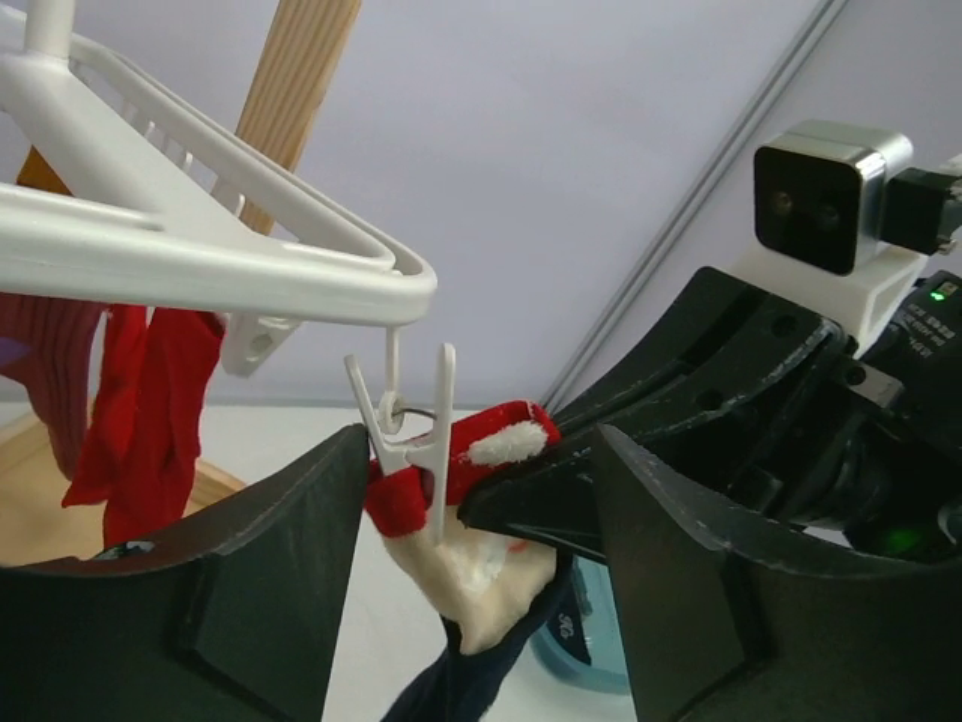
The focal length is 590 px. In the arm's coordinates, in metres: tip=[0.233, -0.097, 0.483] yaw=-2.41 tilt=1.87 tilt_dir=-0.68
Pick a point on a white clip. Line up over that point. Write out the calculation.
White clip: pixel (426, 452)
Going straight down, the gripper lands at: (437, 500)
Gap right in the image: about -0.009 m
Gap up in the image: about 0.004 m
Image right, in the arm's axes = (cos(yaw), sin(yaw)) = (cos(-2.41), sin(-2.41)) = (-0.744, -0.668)
Image up, in the arm's axes = (-sin(yaw), cos(yaw)) = (0.668, -0.744)
Move = gap right * image right + gap up * image up = -0.009 * (-0.744, -0.668) + 0.004 * (0.668, -0.744) = (0.009, 0.003) m
New position = tip + move = (0.233, -0.097) + (0.009, 0.003) = (0.242, -0.094) m
Distance to move = sqrt(0.009^2 + 0.003^2) = 0.009 m
Lined up before moving (within 0.02 m)? 0.009 < 0.02, so yes
